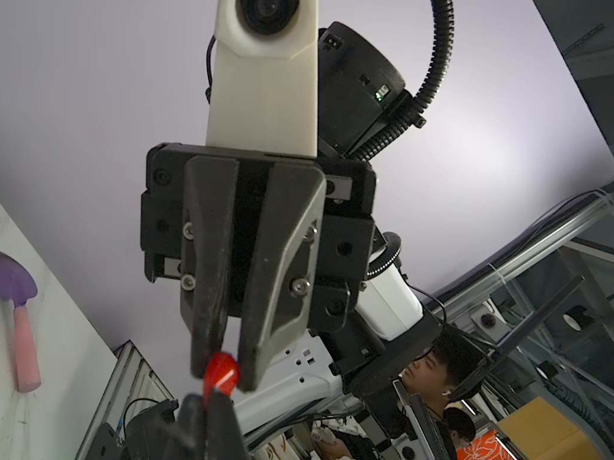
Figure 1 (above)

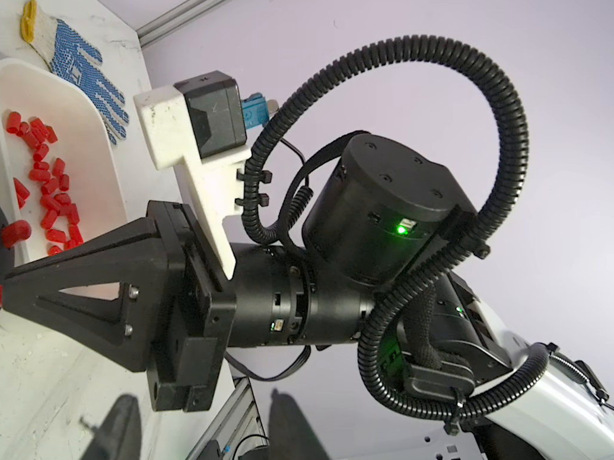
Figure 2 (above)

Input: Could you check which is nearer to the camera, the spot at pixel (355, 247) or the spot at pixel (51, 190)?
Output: The spot at pixel (355, 247)
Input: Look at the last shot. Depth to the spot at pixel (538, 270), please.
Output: About 76.8 centimetres
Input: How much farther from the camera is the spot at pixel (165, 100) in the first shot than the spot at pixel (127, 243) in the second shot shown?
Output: 47.8 centimetres
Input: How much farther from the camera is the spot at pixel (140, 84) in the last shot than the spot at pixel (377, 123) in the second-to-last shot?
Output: 46.5 centimetres
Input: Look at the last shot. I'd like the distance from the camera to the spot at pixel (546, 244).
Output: About 76.4 centimetres
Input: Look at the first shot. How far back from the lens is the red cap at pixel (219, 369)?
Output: About 10.1 centimetres
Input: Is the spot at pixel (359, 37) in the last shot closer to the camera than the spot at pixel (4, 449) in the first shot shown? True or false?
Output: False
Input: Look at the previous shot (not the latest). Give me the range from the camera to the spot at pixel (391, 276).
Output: About 42.3 centimetres
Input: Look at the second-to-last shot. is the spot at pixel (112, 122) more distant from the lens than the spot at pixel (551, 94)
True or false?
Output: False
